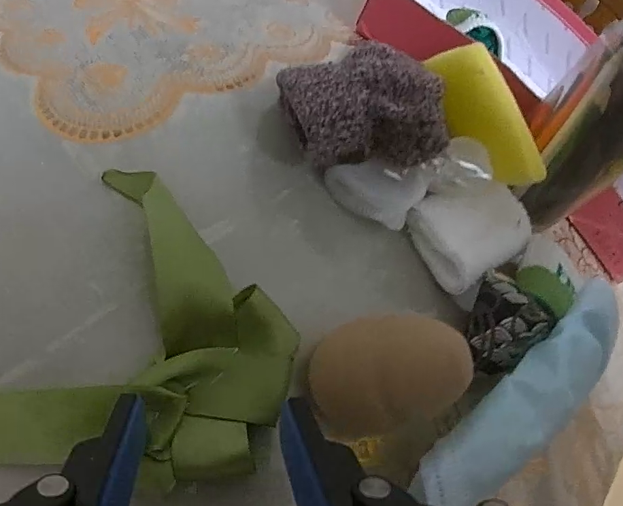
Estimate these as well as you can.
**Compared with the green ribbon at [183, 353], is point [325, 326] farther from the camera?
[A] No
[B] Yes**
[B] Yes

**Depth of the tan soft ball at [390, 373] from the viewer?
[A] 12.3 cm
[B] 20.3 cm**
[A] 12.3 cm

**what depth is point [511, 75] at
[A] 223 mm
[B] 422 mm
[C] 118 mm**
[A] 223 mm

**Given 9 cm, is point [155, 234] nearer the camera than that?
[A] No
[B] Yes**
[A] No

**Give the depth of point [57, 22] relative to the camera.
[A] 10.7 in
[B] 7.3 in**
[B] 7.3 in

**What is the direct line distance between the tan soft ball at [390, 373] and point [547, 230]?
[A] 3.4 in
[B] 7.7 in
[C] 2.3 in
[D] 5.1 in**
[B] 7.7 in

